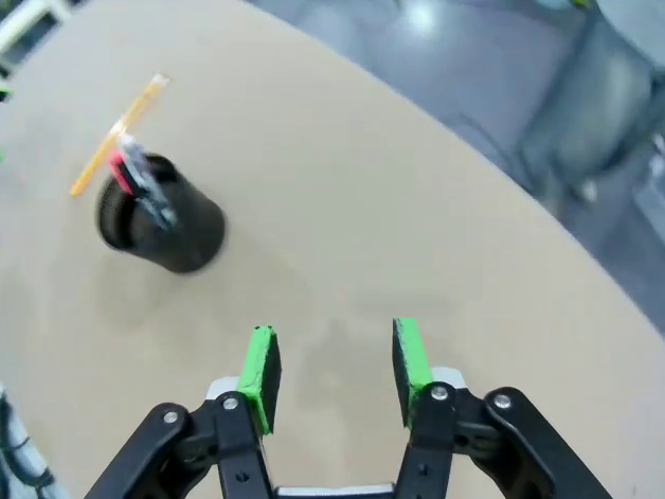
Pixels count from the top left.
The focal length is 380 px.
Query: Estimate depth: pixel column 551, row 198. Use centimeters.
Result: It's about 125.7 centimeters away.
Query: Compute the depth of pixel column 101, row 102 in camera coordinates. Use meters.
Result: Depth: 0.421 meters.
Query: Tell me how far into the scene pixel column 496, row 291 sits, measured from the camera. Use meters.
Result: Pixel column 496, row 291 sits about 0.321 meters away.
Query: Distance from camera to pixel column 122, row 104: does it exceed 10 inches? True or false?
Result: True.
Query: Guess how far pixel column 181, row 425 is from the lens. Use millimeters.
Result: Close to 90 millimeters.
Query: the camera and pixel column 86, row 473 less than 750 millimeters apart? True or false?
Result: True.
